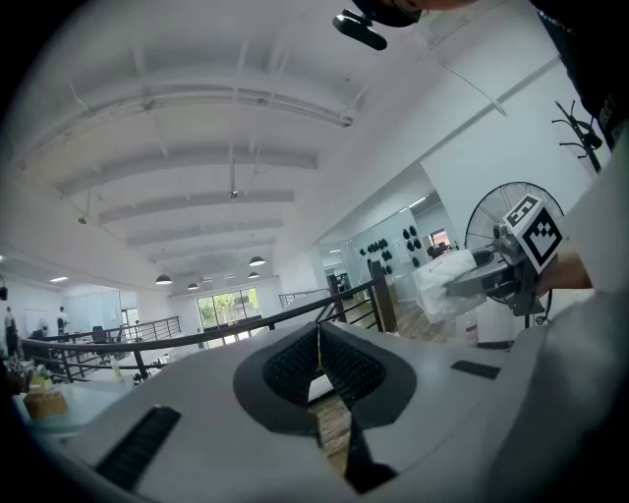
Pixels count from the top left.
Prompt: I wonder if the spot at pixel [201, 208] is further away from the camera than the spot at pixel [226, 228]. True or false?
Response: False.

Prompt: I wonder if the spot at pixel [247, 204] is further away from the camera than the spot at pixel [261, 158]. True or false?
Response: True.

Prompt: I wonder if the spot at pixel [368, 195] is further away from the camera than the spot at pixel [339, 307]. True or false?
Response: False.

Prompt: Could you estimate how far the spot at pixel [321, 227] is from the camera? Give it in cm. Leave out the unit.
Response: 317

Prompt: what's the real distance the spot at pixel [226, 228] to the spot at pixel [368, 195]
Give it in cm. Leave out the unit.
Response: 446

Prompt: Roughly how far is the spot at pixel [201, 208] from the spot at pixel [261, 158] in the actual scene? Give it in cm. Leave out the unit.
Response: 225

